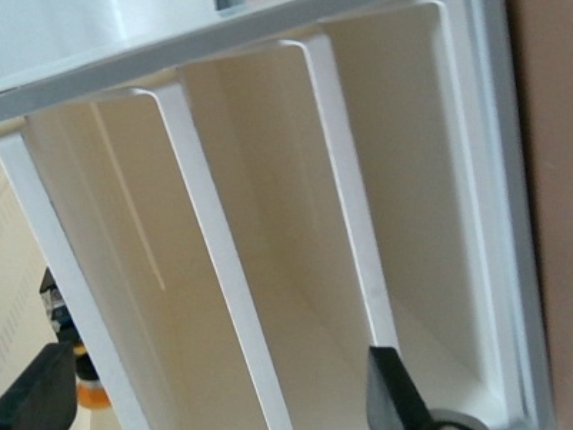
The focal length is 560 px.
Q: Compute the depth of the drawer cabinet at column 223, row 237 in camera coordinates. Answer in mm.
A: 247 mm
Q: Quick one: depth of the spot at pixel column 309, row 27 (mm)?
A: 235 mm
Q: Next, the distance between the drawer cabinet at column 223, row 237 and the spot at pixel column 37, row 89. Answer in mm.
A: 99 mm
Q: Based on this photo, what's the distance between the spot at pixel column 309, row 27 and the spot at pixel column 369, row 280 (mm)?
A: 126 mm
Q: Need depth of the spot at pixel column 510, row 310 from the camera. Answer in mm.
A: 313 mm
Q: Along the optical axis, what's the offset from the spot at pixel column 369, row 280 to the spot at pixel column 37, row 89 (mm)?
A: -77 mm
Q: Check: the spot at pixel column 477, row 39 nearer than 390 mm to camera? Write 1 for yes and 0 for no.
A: 1
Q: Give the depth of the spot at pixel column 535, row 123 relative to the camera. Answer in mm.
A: 266 mm
